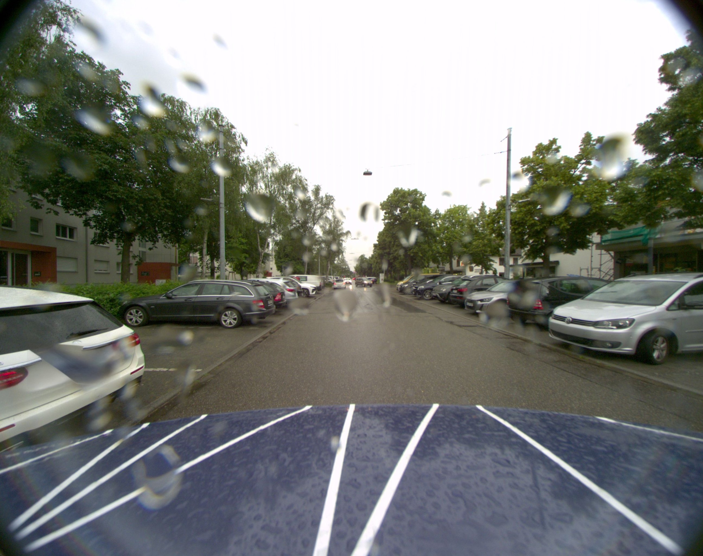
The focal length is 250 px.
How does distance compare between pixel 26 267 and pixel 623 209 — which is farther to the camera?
pixel 26 267

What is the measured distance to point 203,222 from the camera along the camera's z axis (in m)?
16.9

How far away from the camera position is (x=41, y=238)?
60.2 ft

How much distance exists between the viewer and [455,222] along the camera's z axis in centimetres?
3608

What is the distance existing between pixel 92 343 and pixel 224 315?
192 inches

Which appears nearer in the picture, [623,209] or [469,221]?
[623,209]

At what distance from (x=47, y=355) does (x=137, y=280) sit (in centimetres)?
3647

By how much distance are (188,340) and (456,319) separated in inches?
373

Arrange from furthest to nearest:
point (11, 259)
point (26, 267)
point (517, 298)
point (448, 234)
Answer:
point (448, 234)
point (26, 267)
point (11, 259)
point (517, 298)

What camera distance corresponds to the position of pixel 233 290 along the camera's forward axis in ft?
24.9

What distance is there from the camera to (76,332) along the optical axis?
2.57 m

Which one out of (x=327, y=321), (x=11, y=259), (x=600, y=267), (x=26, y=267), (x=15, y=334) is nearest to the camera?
(x=15, y=334)

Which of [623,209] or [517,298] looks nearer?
[517,298]

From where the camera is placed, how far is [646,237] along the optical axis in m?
15.9

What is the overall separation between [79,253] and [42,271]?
26.5 feet

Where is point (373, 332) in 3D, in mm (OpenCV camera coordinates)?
(617, 1558, 7425)

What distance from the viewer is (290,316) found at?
10816 millimetres

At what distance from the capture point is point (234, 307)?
738cm

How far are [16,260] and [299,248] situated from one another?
2339cm

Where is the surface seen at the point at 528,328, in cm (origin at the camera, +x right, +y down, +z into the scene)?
(581, 158, 816)

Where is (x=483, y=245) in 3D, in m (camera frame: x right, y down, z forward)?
(14.08, -3.83, 26.49)

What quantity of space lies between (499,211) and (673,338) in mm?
17805

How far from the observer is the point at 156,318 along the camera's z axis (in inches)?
288
